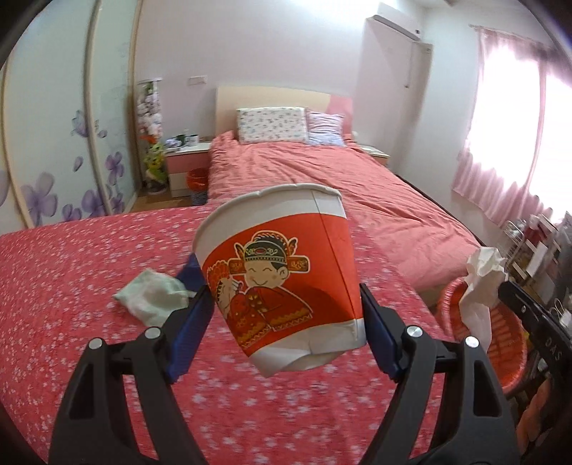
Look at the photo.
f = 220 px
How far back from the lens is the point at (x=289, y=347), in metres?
around 0.08 metres
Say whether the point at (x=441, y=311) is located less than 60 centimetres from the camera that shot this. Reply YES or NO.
YES
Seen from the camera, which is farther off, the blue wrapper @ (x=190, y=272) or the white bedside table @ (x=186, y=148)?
the white bedside table
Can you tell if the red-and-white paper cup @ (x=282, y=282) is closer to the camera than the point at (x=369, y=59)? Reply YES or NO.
YES
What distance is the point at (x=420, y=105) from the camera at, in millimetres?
around 2237 millimetres
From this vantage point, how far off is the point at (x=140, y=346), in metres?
around 0.06 metres
